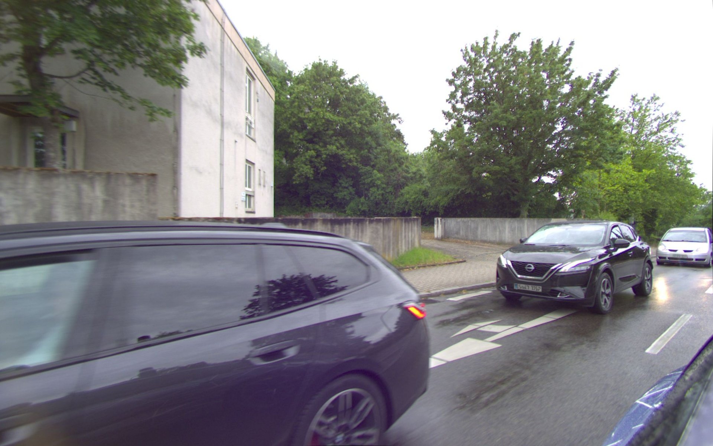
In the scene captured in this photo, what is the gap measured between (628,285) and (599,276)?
141cm

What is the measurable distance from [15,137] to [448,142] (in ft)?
64.7

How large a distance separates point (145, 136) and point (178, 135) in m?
1.01

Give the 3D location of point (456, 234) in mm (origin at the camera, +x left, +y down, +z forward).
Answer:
(-6195, 884, 21766)

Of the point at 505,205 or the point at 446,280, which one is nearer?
the point at 446,280

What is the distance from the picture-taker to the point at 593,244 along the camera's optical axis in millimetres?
6739

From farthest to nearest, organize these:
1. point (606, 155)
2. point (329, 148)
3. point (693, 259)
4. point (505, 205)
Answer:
point (329, 148), point (505, 205), point (606, 155), point (693, 259)

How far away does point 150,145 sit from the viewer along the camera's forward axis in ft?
36.8

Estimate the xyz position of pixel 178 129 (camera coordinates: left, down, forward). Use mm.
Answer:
(5273, -2602, 11208)

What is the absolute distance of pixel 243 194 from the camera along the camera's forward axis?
56.9 feet

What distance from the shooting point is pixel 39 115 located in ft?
23.5

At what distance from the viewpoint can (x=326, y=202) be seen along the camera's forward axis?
40.5 m

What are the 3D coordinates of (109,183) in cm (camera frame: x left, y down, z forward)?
(447, -63, 681)

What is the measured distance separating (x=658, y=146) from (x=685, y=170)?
3995mm

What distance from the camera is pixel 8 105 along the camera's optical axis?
10.1 metres

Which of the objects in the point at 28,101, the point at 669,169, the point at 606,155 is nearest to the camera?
the point at 28,101

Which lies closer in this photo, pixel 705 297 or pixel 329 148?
pixel 705 297

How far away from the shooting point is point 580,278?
6.05 m

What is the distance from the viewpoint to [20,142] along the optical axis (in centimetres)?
1127

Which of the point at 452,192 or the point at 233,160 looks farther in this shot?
the point at 452,192

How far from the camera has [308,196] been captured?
40117mm

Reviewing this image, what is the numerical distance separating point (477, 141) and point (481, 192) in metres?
7.34

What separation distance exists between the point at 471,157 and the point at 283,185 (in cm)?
2511
